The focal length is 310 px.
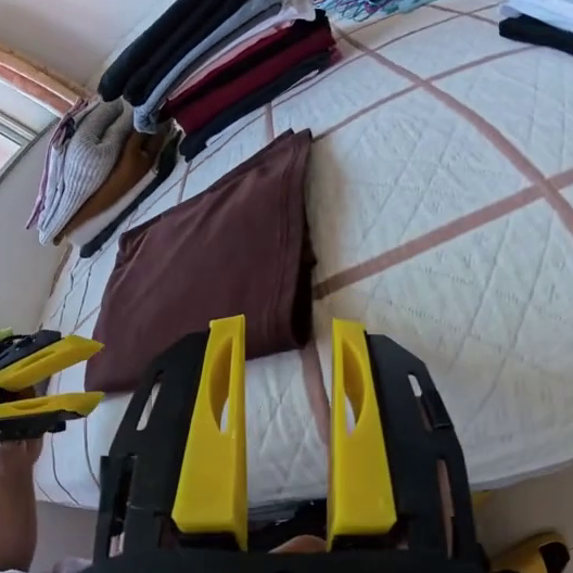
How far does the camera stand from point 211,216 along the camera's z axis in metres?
0.403

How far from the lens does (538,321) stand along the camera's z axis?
16.5 cm

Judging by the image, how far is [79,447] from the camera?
447 millimetres

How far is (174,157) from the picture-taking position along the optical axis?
817 millimetres

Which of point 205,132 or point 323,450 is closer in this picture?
point 323,450

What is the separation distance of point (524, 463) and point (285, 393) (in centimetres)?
21.6

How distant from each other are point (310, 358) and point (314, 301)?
2.01 inches

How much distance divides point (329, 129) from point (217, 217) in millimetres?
193

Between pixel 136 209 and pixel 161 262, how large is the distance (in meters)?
0.477

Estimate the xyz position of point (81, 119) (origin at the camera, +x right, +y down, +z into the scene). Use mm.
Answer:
(-539, -488, 684)

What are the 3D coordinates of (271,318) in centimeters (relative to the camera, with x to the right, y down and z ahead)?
(-1.3, 2.7, 26.3)

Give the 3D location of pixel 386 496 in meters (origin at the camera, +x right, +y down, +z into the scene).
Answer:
(0.023, 0.046, 0.056)

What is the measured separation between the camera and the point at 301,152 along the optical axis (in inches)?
14.36

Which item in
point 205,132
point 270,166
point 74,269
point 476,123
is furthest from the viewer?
point 74,269

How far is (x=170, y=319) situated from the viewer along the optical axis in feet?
1.186

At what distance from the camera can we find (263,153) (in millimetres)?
439

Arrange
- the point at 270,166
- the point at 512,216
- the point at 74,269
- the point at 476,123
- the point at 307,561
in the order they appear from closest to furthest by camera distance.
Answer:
the point at 307,561, the point at 512,216, the point at 476,123, the point at 270,166, the point at 74,269

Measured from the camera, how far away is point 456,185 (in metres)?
0.244

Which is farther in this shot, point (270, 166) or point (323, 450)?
point (270, 166)

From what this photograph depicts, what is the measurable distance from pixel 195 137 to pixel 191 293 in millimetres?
504

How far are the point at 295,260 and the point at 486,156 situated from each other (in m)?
0.202

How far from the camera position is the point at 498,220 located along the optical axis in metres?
0.207
